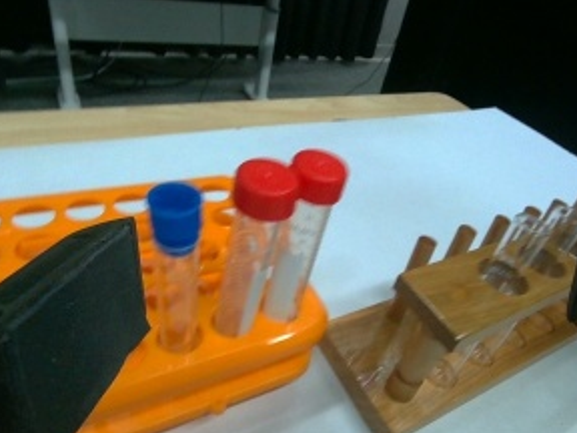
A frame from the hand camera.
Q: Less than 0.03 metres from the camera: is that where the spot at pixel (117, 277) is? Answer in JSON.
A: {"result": false}
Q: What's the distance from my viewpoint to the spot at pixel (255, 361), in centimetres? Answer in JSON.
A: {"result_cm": 18.2}
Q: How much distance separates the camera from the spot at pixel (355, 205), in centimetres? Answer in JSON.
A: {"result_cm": 35.6}
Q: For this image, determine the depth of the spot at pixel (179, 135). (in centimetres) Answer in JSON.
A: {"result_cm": 39.3}
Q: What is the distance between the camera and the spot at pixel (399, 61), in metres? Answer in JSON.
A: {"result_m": 1.524}
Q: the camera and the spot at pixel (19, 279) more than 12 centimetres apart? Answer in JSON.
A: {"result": false}
